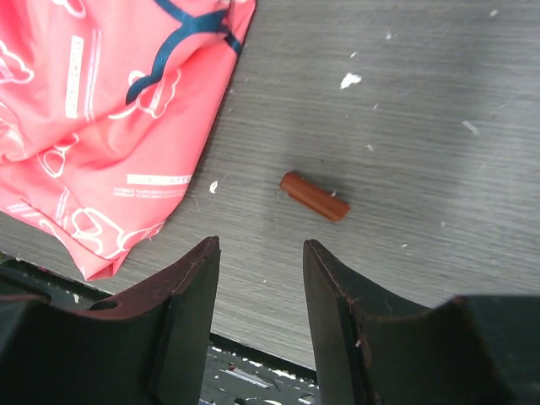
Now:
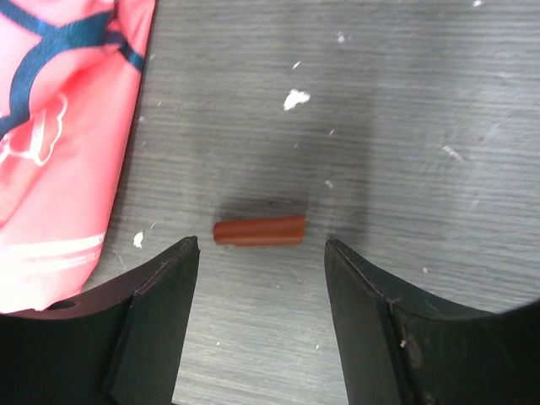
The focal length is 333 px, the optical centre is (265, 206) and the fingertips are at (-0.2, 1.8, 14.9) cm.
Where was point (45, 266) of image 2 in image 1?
[146, 193]
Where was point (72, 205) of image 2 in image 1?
[173, 149]
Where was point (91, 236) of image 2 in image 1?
[182, 175]
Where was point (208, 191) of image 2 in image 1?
[275, 149]
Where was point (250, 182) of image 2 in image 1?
[308, 143]
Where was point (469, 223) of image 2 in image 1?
[481, 185]
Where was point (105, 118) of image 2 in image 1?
[207, 87]
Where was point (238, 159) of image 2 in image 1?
[301, 124]
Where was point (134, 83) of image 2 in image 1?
[232, 63]
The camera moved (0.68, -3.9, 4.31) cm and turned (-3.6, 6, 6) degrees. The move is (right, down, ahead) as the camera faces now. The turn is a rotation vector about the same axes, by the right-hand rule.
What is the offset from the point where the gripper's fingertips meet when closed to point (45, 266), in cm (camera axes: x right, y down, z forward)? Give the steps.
Match in image 1: (146, 193)
Lens distortion: small
Without the rotation = (146, 193) rotated by (3.6, -6, -6) degrees = (103, 186)
Disparity in y = 186 - 266 = -80 px
Pixels from centre = 186 - 206 = -20 px
Depth = (focal length * move down - pixels from centre * move ahead) / disparity = (333 * (-3.9) - (-20) * 4.31) / (-80) = (-1298.7 - (-86.2)) / (-80) = -1212.5 / (-80) = 15.2 cm
Right of the camera = (x - centre x) * depth / focal length = (45 - 265) * 15.2 / 333 = -10.0 cm
Down from the camera = (y - centre y) * depth / focal length = (266 - 206) * 15.2 / 333 = 2.7 cm
From the fingertips = (right, down, depth) - fingertips = (-10.0, 2.7, 15.2) - (-0.2, 1.8, 14.9) = (-9.8, 0.9, 0.3) cm
Is that point where the fingertips would close? no
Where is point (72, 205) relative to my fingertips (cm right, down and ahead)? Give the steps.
Match in image 1: (173, 149)
Lens distortion: small
Without the rotation = (173, 149) rotated by (3.6, -6, -6) degrees = (126, 137)
Disparity in y = 137 - 205 = -68 px
Pixels from centre = 137 - 206 = -69 px
Depth = (focal length * move down - pixels from centre * move ahead) / disparity = (333 * (-3.9) - (-69) * 4.31) / (-68) = (-1298.7 - (-297.39)) / (-68) = -1001.31 / (-68) = 14.7 cm
Right of the camera = (x - centre x) * depth / focal length = (72 - 265) * 14.7 / 333 = -8.5 cm
Down from the camera = (y - centre y) * depth / focal length = (205 - 206) * 14.7 / 333 = 0.0 cm
From the fingertips = (right, down, depth) - fingertips = (-8.5, 0.0, 14.7) - (-0.2, 1.8, 14.9) = (-8.3, -1.8, -0.2) cm
Is that point where the fingertips would close? no
